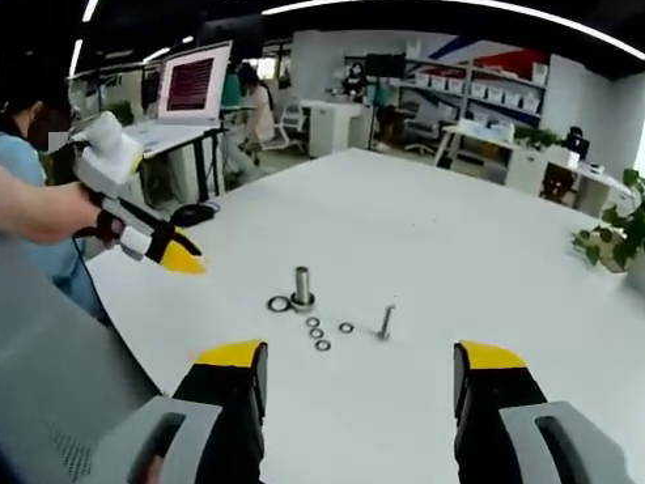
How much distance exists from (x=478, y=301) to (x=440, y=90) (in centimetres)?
515.6

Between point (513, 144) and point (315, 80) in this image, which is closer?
point (513, 144)

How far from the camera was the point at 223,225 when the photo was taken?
0.578m

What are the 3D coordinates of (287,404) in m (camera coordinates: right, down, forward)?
(-0.042, 0.174, 0.258)

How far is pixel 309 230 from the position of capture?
1.890 ft

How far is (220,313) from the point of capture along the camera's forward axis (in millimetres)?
368

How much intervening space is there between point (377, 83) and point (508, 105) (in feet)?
7.945

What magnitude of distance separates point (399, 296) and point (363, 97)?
4265 mm

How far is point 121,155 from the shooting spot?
21.1 centimetres

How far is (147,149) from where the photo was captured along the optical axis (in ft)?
1.728

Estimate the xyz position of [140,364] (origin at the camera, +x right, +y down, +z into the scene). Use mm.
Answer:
(-236, 158, 272)

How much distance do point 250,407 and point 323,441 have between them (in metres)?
0.210

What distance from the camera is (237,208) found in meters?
0.654

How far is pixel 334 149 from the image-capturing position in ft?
11.674

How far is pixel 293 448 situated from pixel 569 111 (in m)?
5.496

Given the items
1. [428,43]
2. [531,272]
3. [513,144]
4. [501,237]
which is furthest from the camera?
[428,43]

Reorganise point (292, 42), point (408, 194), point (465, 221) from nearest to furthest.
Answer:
1. point (465, 221)
2. point (408, 194)
3. point (292, 42)

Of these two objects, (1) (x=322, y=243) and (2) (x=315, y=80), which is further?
(2) (x=315, y=80)

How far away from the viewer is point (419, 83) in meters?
4.391

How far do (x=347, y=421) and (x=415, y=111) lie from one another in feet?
17.885

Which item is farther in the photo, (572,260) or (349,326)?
(572,260)

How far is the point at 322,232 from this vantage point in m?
0.574

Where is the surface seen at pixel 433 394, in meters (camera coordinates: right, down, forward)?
(0.121, 0.178, 0.264)
